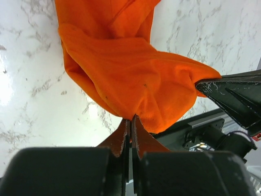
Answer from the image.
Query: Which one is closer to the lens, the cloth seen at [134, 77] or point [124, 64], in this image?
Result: the cloth seen at [134, 77]
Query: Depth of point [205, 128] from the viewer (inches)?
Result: about 21.4 in
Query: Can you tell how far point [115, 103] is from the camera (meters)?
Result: about 0.142 m
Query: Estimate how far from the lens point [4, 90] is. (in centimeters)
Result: about 23.5 cm
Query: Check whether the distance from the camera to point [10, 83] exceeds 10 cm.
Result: yes
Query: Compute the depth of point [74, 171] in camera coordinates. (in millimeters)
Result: about 31 mm
